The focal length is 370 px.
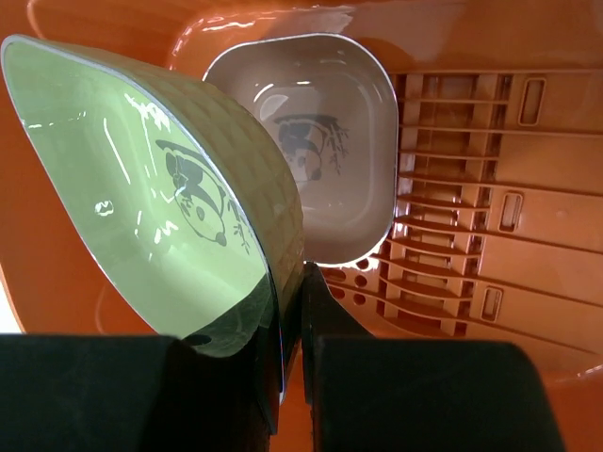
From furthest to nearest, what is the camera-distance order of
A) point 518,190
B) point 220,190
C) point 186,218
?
1. point 518,190
2. point 186,218
3. point 220,190

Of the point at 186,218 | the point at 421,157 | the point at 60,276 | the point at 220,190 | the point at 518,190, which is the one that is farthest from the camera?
the point at 60,276

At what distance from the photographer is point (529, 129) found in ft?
0.66

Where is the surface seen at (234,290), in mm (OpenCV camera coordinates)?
(-37, 33, 182)

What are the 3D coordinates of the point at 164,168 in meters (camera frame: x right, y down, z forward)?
(-0.068, -0.026, 0.172)

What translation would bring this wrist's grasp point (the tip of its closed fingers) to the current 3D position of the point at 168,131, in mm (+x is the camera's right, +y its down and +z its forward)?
(-54, -58, 6)

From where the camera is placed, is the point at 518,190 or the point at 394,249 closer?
the point at 518,190

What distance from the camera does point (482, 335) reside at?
249 millimetres

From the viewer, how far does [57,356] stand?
0.108 feet

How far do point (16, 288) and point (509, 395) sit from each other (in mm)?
298

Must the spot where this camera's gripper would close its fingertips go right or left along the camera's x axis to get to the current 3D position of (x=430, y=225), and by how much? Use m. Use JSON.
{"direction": "right", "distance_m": 0.085}

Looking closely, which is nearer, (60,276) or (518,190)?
(518,190)

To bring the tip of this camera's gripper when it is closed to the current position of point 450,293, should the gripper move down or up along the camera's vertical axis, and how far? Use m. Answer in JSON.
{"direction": "down", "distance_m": 0.028}

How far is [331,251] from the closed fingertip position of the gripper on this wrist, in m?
0.14

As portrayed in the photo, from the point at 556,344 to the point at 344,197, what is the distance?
16.5cm

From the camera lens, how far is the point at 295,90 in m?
0.26

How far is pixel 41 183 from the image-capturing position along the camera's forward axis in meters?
0.24

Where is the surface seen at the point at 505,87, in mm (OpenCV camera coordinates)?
(107, -75, 201)

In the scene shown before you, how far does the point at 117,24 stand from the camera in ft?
0.79

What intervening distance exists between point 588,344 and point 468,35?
0.636 feet

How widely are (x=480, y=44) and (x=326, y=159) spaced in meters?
0.12

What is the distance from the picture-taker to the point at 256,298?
10.3cm

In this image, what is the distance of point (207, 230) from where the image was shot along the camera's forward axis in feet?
0.59

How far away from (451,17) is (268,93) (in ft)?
0.42

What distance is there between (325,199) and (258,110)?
8.3 cm

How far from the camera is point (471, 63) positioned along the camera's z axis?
0.20 m
